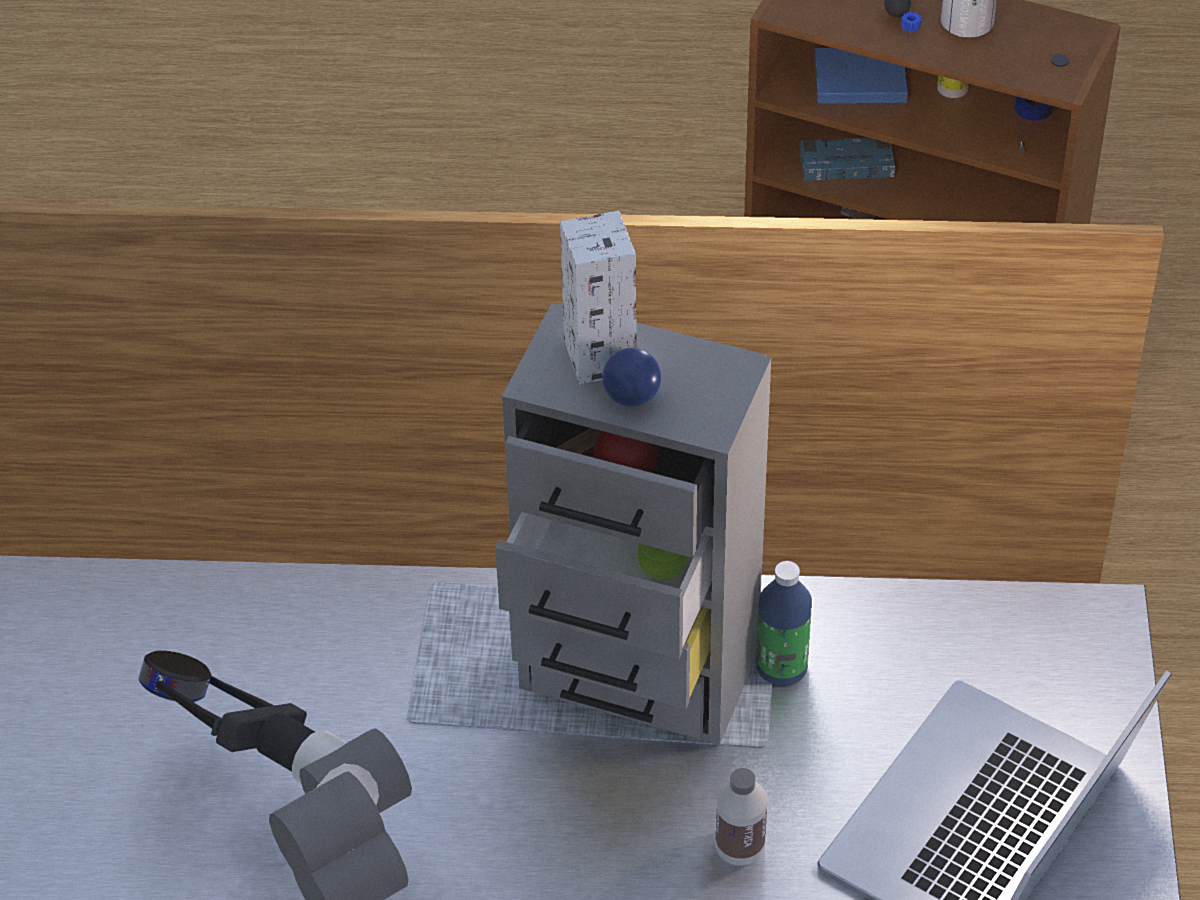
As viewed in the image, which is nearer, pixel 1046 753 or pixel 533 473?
pixel 533 473

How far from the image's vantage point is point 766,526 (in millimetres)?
4104

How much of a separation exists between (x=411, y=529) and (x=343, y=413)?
26.3 centimetres

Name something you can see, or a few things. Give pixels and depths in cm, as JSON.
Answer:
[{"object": "laptop", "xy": [974, 804], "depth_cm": 341.1}]

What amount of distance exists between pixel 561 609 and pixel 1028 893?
0.649 meters

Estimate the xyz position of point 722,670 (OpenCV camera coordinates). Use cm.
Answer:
(14.9, 26.9, 338.2)

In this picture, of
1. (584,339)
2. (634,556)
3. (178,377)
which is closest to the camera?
(584,339)

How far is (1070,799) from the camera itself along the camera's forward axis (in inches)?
134.45

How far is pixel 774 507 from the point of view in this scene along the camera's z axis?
407.2 cm

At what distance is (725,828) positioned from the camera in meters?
3.326

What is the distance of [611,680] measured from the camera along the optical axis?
3.297m

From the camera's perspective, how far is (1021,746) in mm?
3469

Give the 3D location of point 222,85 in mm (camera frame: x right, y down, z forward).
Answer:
(-723, -698, 5314)

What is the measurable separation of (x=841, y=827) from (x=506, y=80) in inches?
90.02

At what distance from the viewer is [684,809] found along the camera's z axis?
3428 mm

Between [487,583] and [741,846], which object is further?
[487,583]

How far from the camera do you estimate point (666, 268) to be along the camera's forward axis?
3724mm

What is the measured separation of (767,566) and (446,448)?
0.531m
